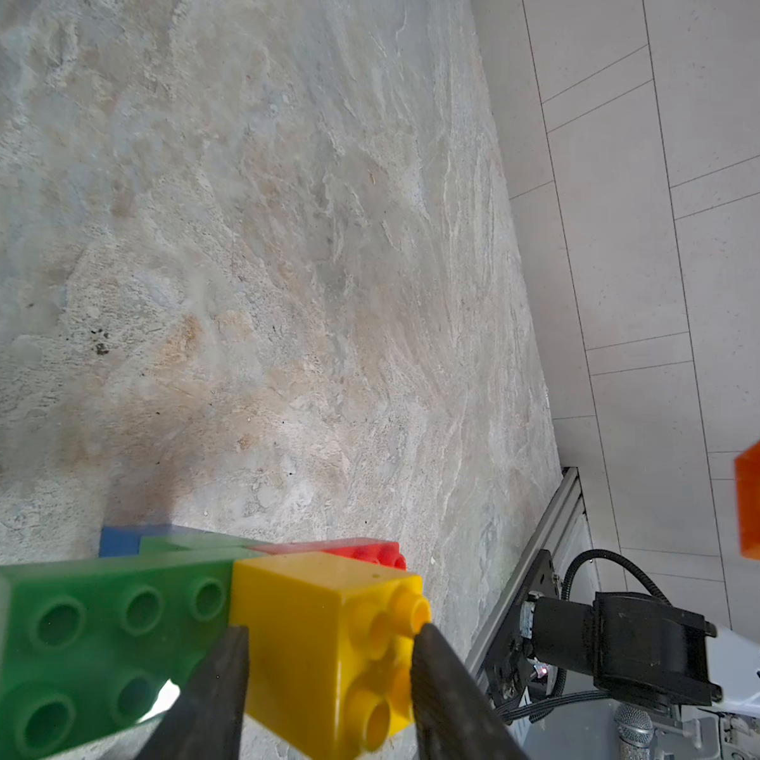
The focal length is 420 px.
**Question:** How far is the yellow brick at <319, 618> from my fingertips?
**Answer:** 0.6 in

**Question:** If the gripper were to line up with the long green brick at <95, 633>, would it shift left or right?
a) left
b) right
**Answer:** a

